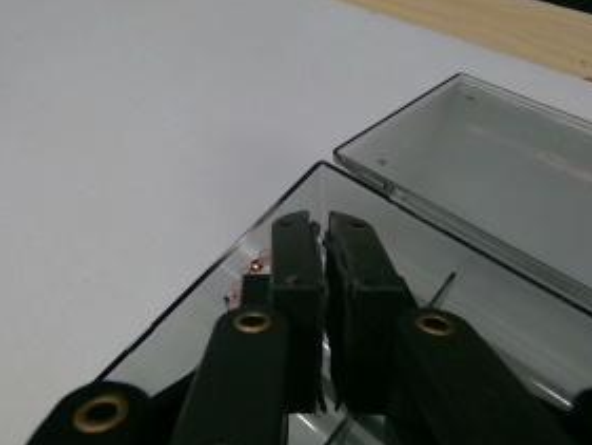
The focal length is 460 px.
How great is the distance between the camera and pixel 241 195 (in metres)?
0.23

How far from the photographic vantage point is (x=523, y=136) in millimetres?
236

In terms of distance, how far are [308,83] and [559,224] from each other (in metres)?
0.15

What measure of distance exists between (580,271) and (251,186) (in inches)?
5.82

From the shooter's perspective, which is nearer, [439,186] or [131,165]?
[439,186]

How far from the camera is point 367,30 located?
0.958ft

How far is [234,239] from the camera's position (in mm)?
212

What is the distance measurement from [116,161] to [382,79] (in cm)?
15.7

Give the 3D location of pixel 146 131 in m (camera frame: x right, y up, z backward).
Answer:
(-0.086, 0.052, -0.258)

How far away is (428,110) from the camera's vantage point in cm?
24.2

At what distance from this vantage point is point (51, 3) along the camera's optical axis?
1.152 ft

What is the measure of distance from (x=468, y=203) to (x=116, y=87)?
0.717ft

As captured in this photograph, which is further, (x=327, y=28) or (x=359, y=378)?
(x=327, y=28)

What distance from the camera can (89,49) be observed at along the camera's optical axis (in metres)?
0.31

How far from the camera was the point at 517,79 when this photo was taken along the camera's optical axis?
25.8 cm

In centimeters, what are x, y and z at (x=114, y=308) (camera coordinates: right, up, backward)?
(-8.0, -3.8, -19.9)

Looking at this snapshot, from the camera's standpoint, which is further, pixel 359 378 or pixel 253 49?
pixel 253 49
